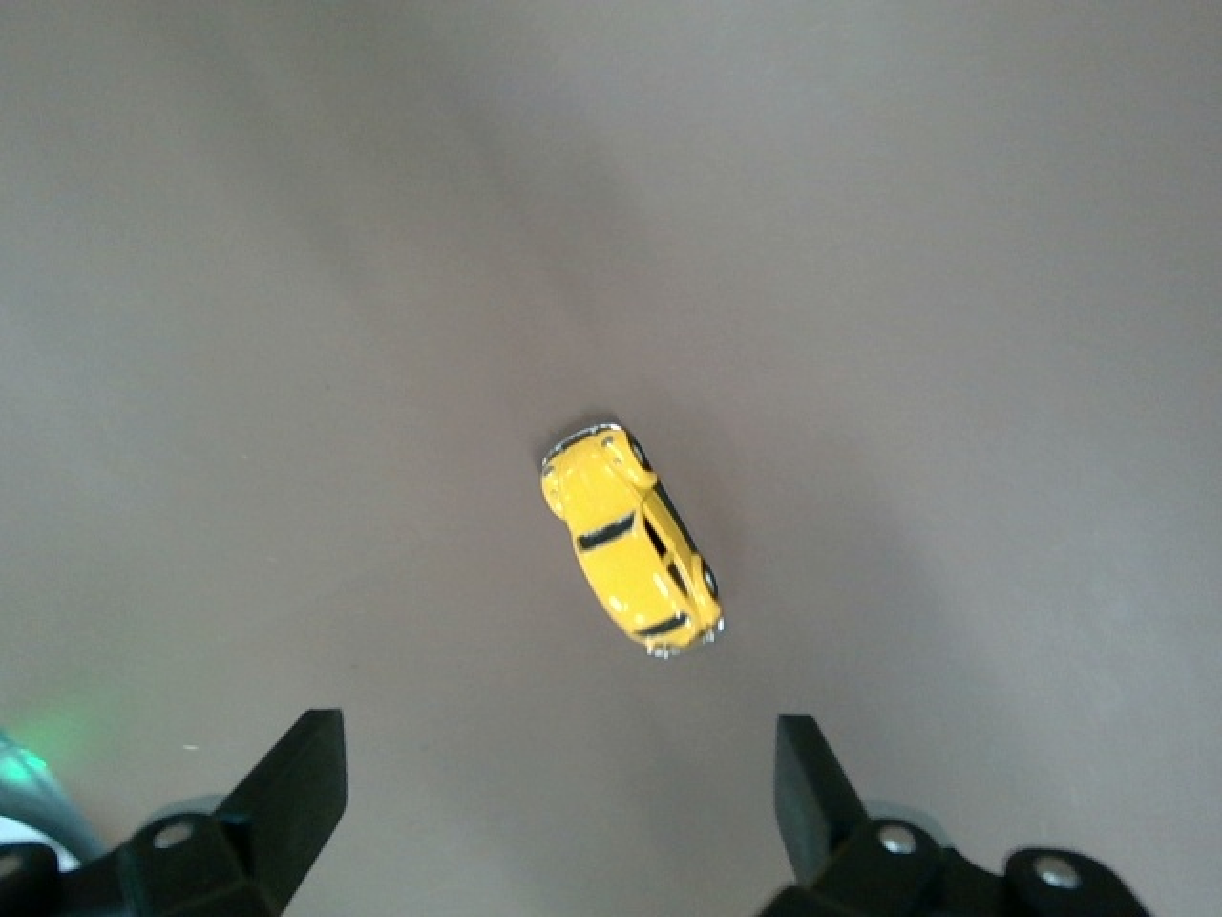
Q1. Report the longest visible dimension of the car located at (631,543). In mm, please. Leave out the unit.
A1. 110

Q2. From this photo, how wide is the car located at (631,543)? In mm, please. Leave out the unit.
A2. 50

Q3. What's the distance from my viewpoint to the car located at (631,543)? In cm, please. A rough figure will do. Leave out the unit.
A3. 31

